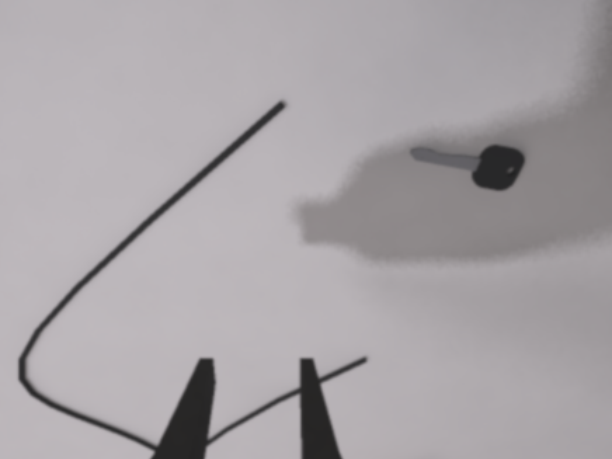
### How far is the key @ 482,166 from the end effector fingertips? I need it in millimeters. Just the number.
129

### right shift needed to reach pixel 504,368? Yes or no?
Yes

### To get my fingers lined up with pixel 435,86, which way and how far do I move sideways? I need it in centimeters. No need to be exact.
7 to the right

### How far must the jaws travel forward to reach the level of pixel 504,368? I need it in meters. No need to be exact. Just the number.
0.09

